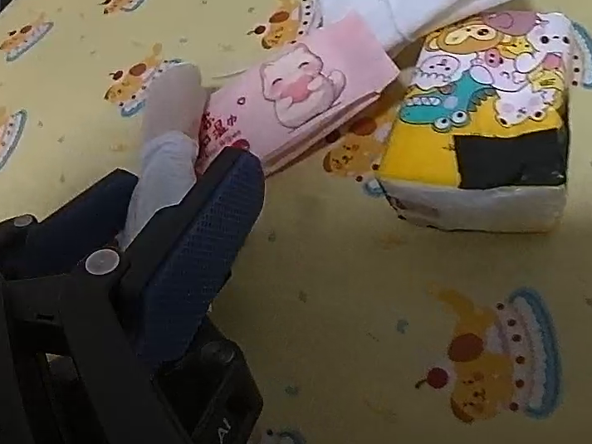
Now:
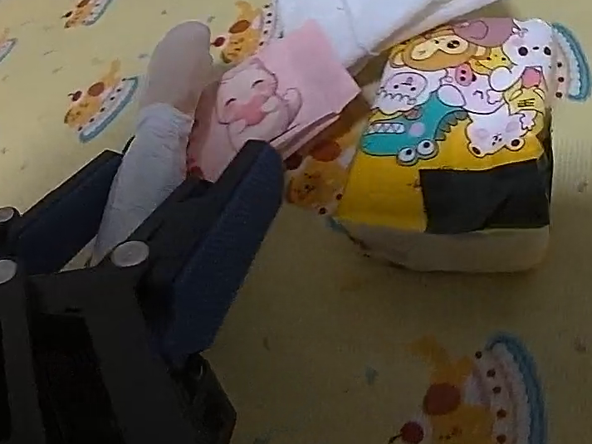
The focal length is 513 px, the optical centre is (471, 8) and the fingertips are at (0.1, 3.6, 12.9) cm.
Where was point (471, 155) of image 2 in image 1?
[498, 124]
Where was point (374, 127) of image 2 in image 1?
[411, 100]
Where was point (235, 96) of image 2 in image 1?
[281, 76]
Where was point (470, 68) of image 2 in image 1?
[498, 52]
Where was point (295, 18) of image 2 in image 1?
[334, 10]
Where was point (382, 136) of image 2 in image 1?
[419, 108]
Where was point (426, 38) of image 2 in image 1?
[458, 27]
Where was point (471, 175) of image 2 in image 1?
[498, 142]
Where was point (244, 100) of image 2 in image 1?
[290, 80]
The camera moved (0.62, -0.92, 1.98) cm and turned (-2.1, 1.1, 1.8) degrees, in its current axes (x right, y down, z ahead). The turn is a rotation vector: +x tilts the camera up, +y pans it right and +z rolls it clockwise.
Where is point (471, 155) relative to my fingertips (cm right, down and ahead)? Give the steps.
Match in image 1: (498, 124)
Lens distortion: small
With the camera's turn undone = (498, 124) rotated by (2.1, -1.1, -1.8) degrees = (491, 104)
Parallax in y = 104 - 155 = -51 px
Pixels from centre = 104 - 8 = 96 px
Depth = (focal length × move down - pixels from centre × move ahead) / parallax = (513 × (-0.92) - 96 × 1.98) / (-51) = (-471.96 - 190.08) / (-51) = -662.04 / (-51) = 13.0 cm
Right of the camera = (x - centre x) × depth / focal length = (471 - 471) × 13.0 / 513 = 0.0 cm
Down from the camera = (y - centre y) × depth / focal length = (155 - 8) × 13.0 / 513 = 3.7 cm
Offset = (right, down, depth) - fingertips = (0.0, 3.7, 13.0) - (0.1, 3.6, 12.9) = (-0.1, 0.1, 0.1) cm
Between the fingers? yes
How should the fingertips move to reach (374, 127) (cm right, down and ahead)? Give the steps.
Match in image 1: (411, 100)
Lens distortion: small
With the camera's turn undone = (411, 100) rotated by (2.1, -1.1, -1.8) degrees = (404, 83)
Parallax in y = 83 - 127 = -44 px
Pixels from centre = 83 - 8 = 75 px
Depth = (focal length × move down - pixels from centre × move ahead) / parallax = (513 × (-0.92) - 75 × 1.98) / (-44) = (-471.96 - 148.5) / (-44) = -620.46 / (-44) = 14.1 cm
Right of the camera ≈ -2.8 cm
Down from the camera ≈ 3.4 cm
Offset = (right, down, depth) - fingertips = (-2.8, 3.4, 14.1) - (0.1, 3.6, 12.9) = (-2.9, -0.2, 1.2) cm
Between the fingers? maybe
